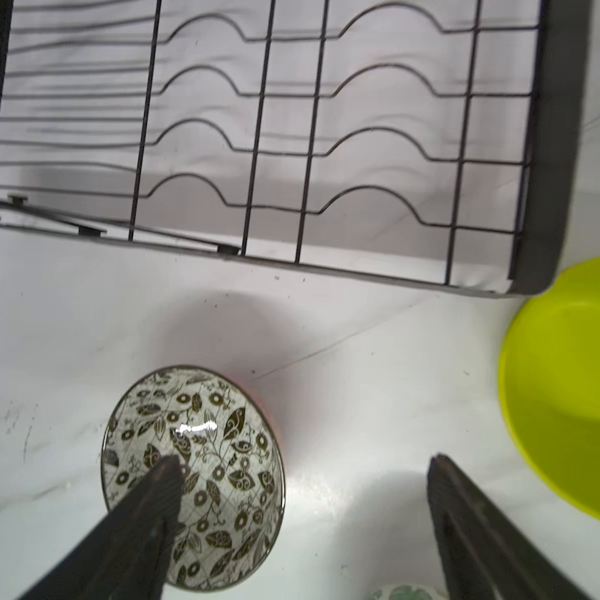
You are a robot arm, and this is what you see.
Operator: Quick one: left or right to back the gripper off from the dish rack located at x=348, y=138? Answer in JSON.
Robot: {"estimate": "left"}
Operator: Horizontally in the photo, is the path from the dish rack located at x=348, y=138 to the black-and-white patterned bowl located at x=184, y=413 to the right or to the left? Answer in JSON.
Robot: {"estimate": "left"}
Operator: Moving the gripper 0.3 m ahead, are its fingertips carried past the dish rack located at x=348, y=138? Answer in JSON.
Robot: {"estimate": true}
Operator: Down or up in the picture: which way must the black-and-white patterned bowl located at x=184, y=413 go to end up at the dish rack located at x=348, y=138? Answer in JSON.
Robot: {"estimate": "up"}
